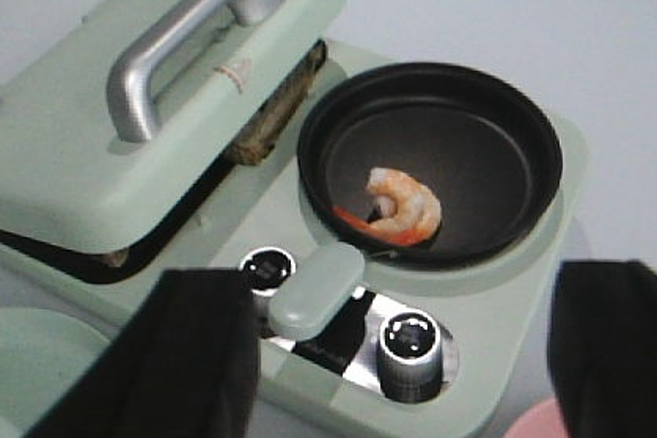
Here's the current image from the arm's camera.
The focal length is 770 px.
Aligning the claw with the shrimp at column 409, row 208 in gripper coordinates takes 0.009 metres to the right and 0.141 metres down.
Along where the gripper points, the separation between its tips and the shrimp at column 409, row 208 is 0.306 metres.
